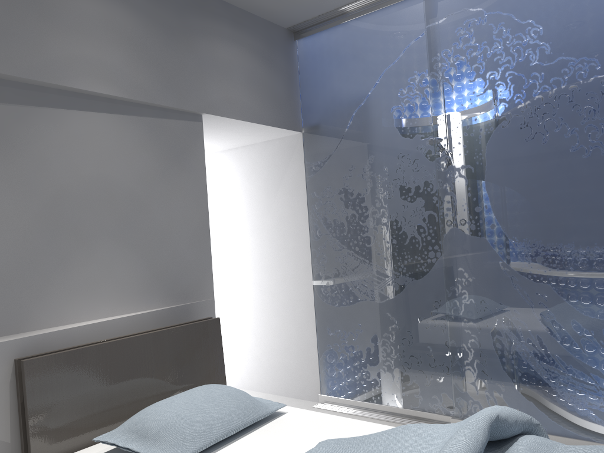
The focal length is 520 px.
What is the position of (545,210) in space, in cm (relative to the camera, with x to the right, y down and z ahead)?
(131, -9, 280)

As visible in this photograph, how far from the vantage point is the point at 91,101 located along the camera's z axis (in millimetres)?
2578

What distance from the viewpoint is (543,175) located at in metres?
2.81

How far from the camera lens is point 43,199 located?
236cm

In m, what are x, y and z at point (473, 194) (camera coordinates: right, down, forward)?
(1.00, -0.19, 3.04)

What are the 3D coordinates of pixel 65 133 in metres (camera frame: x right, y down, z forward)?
(-1.11, -0.44, 2.46)

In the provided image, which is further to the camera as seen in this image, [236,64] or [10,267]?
[236,64]

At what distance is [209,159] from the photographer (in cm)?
452

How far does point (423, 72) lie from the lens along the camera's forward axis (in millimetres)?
3243

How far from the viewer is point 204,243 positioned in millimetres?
3078

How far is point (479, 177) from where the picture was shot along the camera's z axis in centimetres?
302

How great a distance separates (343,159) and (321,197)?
32cm

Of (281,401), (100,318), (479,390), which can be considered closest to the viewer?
(100,318)

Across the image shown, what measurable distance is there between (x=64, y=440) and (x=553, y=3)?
10.3 ft

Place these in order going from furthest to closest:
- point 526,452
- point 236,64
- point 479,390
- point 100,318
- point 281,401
point 281,401, point 236,64, point 479,390, point 100,318, point 526,452

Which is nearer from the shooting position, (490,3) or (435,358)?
(490,3)

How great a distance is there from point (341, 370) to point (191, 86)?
215cm

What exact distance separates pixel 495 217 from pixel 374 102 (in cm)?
111

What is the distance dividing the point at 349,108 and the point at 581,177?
153 centimetres

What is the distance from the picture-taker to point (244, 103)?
134 inches

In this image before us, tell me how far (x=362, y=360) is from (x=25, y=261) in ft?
7.27

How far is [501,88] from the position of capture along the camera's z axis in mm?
2930

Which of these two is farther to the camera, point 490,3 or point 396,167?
point 396,167
